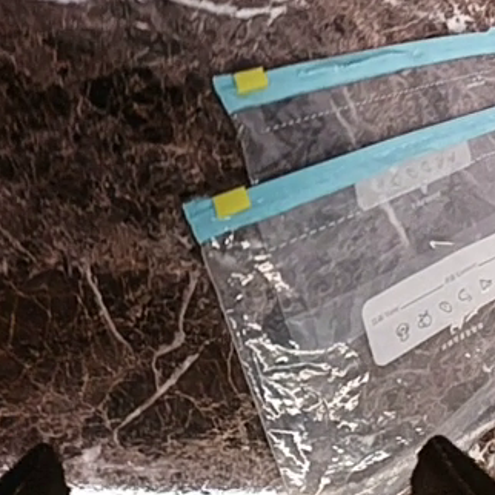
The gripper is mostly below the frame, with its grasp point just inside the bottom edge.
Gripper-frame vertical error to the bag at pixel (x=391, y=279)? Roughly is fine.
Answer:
down: 2 inches
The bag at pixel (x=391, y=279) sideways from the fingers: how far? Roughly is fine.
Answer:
right: 3 inches
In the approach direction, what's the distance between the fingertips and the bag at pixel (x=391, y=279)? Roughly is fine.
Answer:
approximately 6 inches
